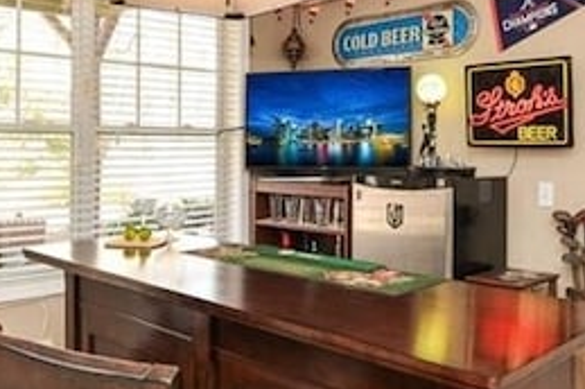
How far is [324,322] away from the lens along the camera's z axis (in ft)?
4.86

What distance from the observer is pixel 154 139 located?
13.7ft

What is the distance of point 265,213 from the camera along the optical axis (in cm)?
451

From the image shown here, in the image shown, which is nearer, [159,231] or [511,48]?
[159,231]

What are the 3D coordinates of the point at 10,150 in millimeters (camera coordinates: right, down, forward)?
(-1442, -233, 3553)

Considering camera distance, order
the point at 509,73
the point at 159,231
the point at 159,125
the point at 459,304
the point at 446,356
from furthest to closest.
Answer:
the point at 159,125
the point at 509,73
the point at 159,231
the point at 459,304
the point at 446,356

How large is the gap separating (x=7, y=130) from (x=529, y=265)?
276 centimetres

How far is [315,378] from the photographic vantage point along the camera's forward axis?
156 centimetres

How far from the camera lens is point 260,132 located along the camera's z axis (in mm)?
4422

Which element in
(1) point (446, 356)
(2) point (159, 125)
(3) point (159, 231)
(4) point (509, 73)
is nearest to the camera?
(1) point (446, 356)

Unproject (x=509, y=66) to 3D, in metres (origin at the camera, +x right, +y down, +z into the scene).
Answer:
(1.13, -0.67, 3.50)

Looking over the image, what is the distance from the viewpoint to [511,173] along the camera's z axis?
11.8 ft

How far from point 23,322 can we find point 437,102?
2528 mm

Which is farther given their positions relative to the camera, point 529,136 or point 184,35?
point 184,35

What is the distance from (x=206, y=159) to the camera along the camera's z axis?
14.7ft

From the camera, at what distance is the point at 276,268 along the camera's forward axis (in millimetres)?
2187

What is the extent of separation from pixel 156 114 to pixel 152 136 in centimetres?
14

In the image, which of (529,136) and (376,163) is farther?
(376,163)

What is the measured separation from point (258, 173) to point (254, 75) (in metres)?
0.64

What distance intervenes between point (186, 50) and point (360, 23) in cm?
111

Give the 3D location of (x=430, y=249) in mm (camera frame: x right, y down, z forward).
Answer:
(702, 274, 3465)

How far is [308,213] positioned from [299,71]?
979mm

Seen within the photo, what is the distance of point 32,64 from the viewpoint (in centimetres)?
359
